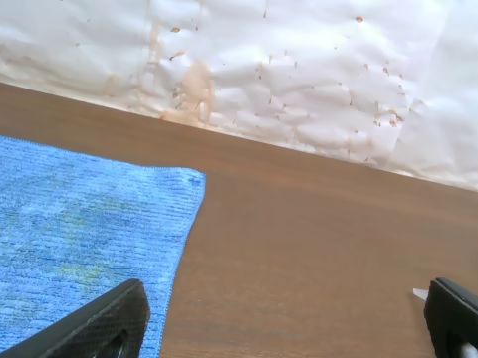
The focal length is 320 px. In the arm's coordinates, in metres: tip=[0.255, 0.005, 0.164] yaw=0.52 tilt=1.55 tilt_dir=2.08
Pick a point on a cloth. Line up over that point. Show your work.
Cloth: at (67, 238)
Going straight down, the gripper lands: below the image
Offset right in the image ≈ -0.173 m
Offset up in the image ≈ 0.160 m
Image right, in the arm's axes = (cos(yaw), sin(yaw)) = (cos(0.52), sin(0.52)) = (0.868, 0.497)
Image up, in the arm's axes = (-sin(yaw), cos(yaw)) = (-0.497, 0.868)
Move = offset right × image right + offset up × image up = -0.173 × (0.868, 0.497) + 0.160 × (-0.497, 0.868) = (-0.230, 0.053) m
Target = tip + move = (0.255, 0.005) + (-0.230, 0.053) = (0.025, 0.058) m
Length of the move = √((-0.230)² + 0.053²) = 0.236 m
Lined up already (within 0.02 m)? 0.236 ≥ 0.02, so no
